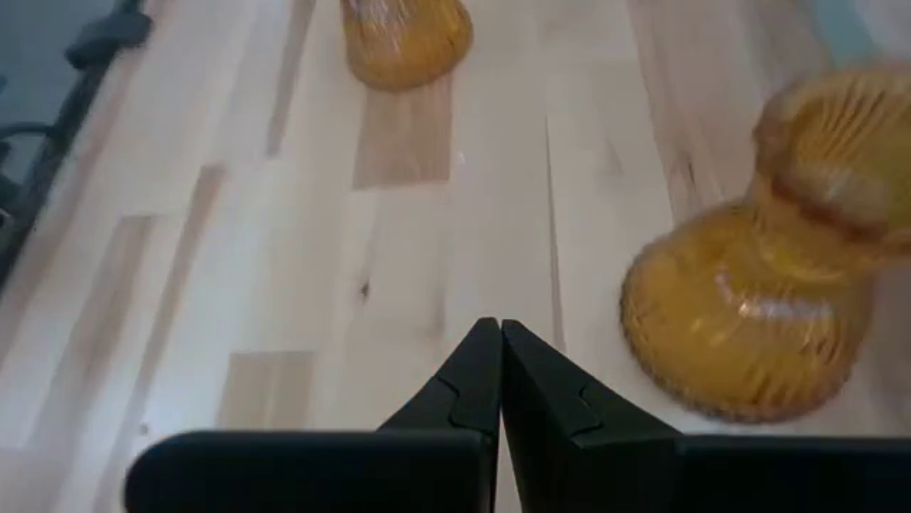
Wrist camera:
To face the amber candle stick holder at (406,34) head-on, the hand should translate 0.034 m to the left and 0.078 m up.
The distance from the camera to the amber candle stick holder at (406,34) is 0.219 m.
